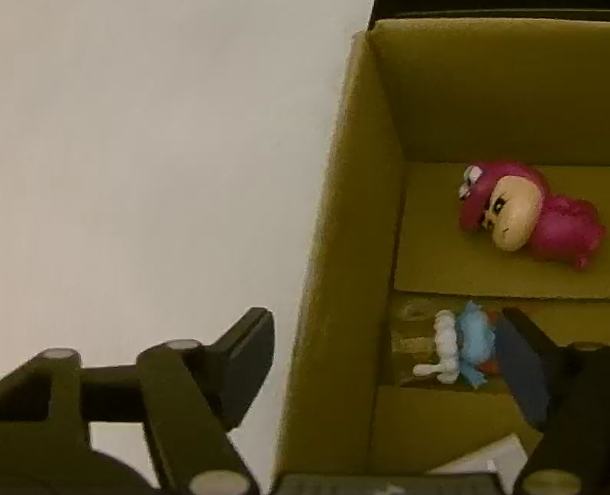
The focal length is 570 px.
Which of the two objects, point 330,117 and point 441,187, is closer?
point 441,187

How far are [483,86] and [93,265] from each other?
0.241 metres

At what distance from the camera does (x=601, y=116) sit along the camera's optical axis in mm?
208

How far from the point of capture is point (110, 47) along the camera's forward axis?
0.420 m

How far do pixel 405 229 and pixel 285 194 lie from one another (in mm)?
77

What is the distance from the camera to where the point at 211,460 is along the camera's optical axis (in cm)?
7.1

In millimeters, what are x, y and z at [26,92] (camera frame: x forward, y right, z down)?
(434, -243, -124)

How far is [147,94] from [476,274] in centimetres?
26.0

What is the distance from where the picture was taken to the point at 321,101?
327 millimetres

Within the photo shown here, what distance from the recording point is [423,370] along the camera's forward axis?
0.716 ft

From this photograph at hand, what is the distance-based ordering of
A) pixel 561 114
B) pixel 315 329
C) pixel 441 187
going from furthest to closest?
pixel 441 187 > pixel 561 114 > pixel 315 329

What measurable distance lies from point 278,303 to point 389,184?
8.3 centimetres

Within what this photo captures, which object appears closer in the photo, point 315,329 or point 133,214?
point 315,329

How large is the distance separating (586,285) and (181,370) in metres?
0.187

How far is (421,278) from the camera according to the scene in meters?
0.245

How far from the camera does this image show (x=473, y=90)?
21.5 centimetres

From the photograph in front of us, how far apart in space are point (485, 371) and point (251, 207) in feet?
0.502

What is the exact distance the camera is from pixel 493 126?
0.233m

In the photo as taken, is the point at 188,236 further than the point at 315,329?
Yes

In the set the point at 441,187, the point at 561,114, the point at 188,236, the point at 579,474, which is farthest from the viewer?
the point at 188,236

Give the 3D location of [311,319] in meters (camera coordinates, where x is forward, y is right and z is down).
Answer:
(0.165, 0.002, 0.021)

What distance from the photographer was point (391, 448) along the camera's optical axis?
0.221 m

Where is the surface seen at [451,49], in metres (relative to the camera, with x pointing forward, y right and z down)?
(0.199, 0.054, -0.074)
